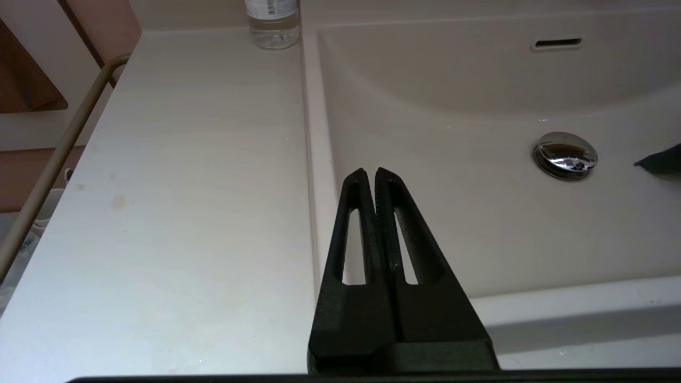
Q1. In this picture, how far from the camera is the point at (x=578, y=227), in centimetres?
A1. Depth: 33.6 centimetres.

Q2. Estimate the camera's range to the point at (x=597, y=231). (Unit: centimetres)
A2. Its depth is about 33.1 centimetres.

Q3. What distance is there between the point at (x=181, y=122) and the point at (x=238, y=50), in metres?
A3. Just about 0.158 metres.

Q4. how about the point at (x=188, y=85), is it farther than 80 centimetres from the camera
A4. no

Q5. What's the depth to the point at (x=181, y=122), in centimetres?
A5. Looks like 40.1 centimetres.

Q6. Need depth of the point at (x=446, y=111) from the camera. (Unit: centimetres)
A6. 44.6 centimetres from the camera.

